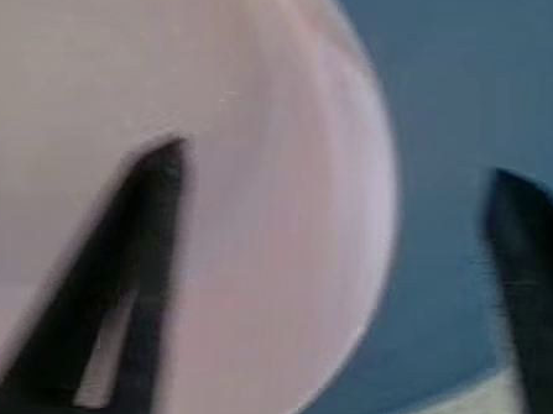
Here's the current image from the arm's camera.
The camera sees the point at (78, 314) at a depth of 9.6 cm.
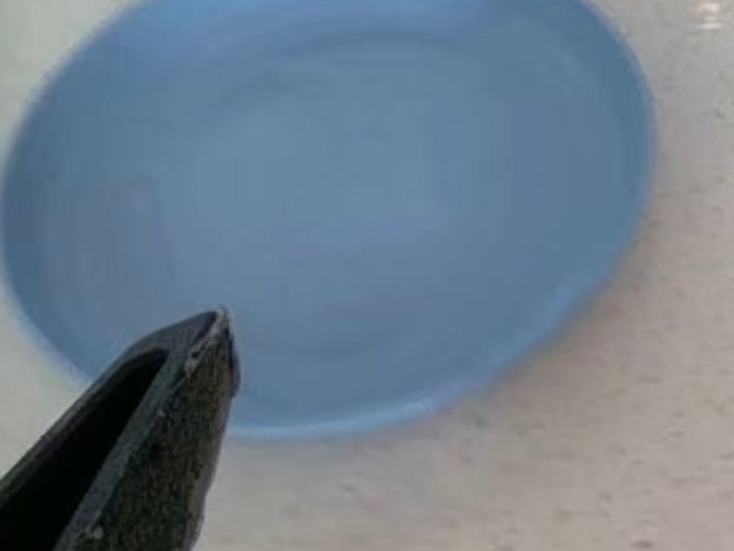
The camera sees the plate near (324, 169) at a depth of 38.3 cm.
